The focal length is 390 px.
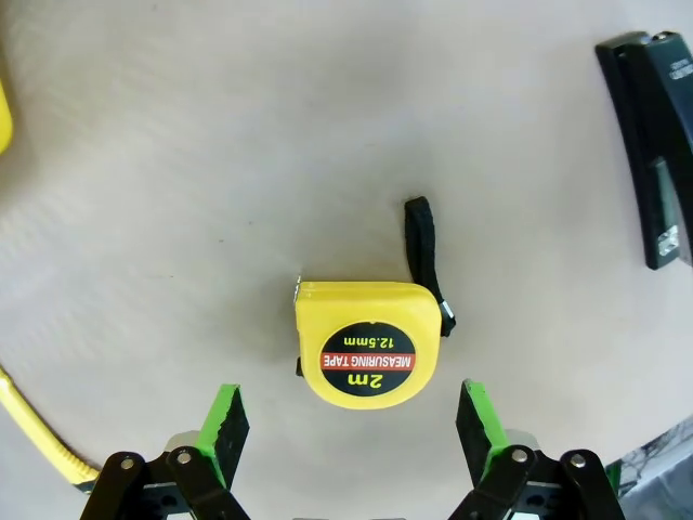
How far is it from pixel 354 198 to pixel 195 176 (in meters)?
0.07

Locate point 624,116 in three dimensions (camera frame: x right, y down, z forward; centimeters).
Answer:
(12.0, -6.6, 12.6)

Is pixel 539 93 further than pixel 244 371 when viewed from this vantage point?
No

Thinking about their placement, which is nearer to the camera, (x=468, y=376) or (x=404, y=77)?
(x=404, y=77)

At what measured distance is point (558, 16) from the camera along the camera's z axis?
114 millimetres

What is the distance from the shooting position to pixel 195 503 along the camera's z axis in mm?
75

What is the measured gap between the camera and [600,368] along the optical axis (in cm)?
18.5

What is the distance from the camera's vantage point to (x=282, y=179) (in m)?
0.15

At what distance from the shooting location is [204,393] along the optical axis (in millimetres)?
207

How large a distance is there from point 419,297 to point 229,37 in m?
0.12

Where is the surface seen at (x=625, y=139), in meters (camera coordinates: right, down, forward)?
(0.123, -0.057, 0.132)

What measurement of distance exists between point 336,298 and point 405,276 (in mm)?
37

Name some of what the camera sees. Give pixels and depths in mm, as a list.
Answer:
- tape measure (368, 342): 148 mm
- table (164, 161): 151 mm

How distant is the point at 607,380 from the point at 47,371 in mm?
363

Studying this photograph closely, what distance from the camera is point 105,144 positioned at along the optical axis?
0.15m

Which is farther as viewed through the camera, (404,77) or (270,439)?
(270,439)

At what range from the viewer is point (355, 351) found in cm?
15.0

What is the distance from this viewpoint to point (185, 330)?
188 millimetres
